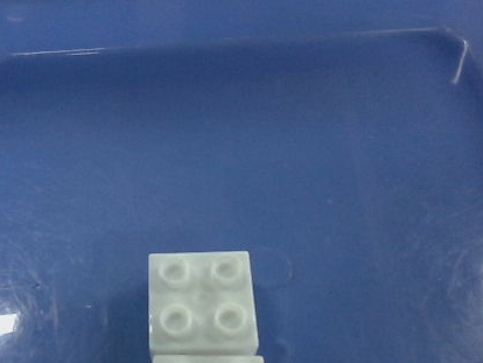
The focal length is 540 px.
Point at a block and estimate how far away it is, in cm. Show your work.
Location: (201, 293)
Edges: (149, 303), (253, 303)
Size in the image = 253 - 149 = 104 px
Actual size ≈ 3.1 cm
Distance = focal length · actual size / size in the image = 540 · 3.1 / 104 = 16.1 cm
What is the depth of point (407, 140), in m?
0.217
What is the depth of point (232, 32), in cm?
24.2
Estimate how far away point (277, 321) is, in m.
0.181
